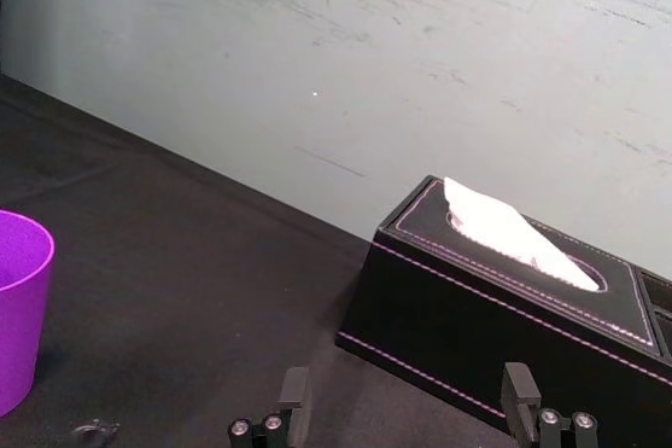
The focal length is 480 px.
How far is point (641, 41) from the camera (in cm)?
54.4
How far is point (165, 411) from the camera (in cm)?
24.1
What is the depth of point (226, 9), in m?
0.692
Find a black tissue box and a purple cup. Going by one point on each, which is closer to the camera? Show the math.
Black tissue box: at (646, 355), depth ≈ 25.3 cm
Purple cup: at (18, 246), depth ≈ 21.5 cm
Comparison: 21.5 < 25.3
Closer to the camera: purple cup
